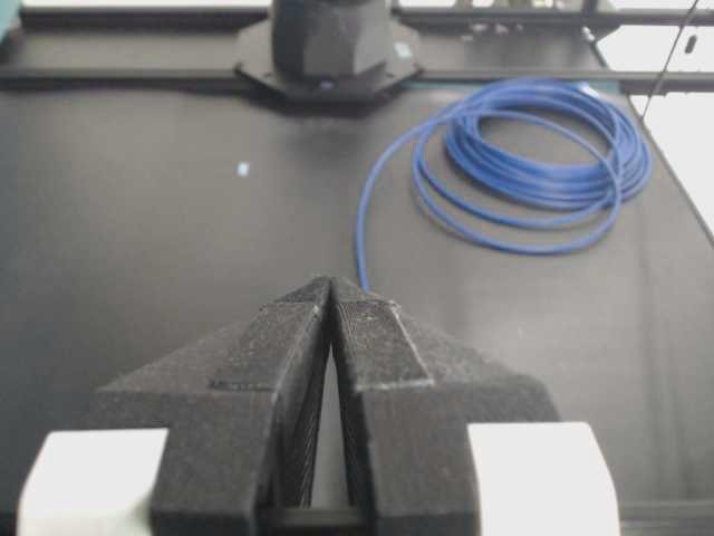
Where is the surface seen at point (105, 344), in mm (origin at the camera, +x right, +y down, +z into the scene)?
(-144, 49, 427)

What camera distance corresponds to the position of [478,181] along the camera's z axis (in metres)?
0.57

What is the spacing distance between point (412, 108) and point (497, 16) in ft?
0.61

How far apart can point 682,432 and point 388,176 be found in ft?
0.97

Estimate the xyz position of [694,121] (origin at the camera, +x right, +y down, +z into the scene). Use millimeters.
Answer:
(323, -131, 651)

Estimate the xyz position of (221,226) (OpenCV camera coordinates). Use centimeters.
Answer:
(-9.0, -2.7, 52.3)

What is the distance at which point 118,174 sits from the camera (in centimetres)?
57.4

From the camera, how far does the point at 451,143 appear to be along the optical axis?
1.954 feet

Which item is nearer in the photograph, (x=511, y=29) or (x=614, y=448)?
(x=614, y=448)

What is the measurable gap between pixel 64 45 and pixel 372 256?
0.44 m

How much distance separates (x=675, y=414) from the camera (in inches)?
15.65

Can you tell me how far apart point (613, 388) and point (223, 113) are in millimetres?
423

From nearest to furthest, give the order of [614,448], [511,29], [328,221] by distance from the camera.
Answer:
1. [614,448]
2. [328,221]
3. [511,29]

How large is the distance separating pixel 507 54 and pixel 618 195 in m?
0.25

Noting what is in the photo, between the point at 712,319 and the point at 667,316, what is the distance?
29mm

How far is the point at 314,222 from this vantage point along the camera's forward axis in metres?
0.53

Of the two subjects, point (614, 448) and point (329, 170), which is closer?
point (614, 448)

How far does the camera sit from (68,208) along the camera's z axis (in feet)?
1.76

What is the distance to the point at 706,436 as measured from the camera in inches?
15.22

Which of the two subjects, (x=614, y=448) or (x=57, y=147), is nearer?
(x=614, y=448)

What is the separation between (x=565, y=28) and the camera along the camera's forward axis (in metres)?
0.78

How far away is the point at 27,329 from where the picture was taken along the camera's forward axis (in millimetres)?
435

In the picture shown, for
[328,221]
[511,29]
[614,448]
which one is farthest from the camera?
[511,29]
